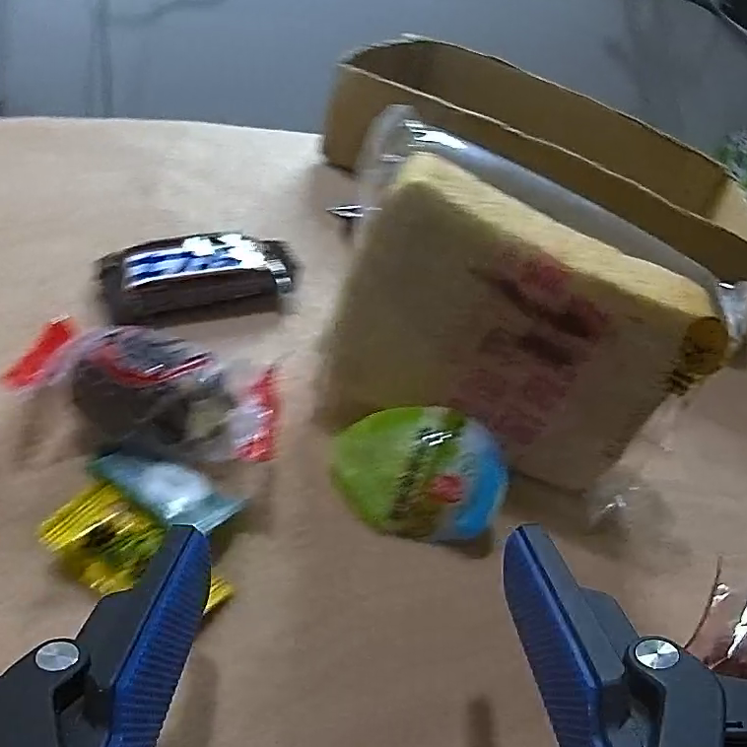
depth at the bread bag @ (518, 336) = 0.16 m
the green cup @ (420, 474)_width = 0.05 m
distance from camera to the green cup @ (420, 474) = 0.17 m
